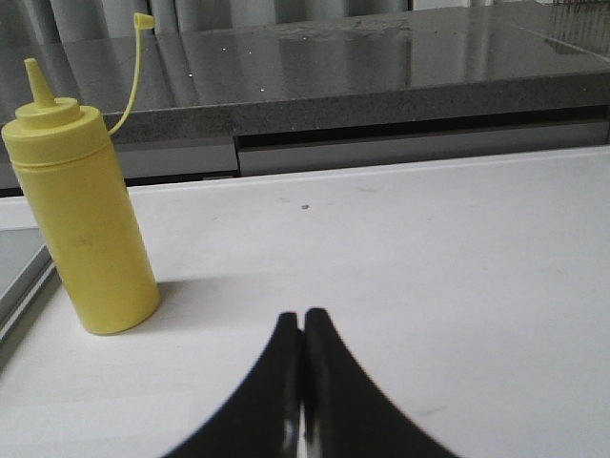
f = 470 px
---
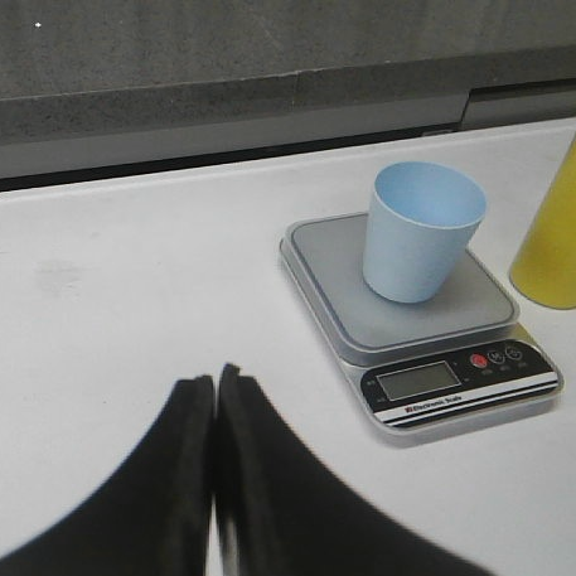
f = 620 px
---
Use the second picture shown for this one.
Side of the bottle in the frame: right.
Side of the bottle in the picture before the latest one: left.
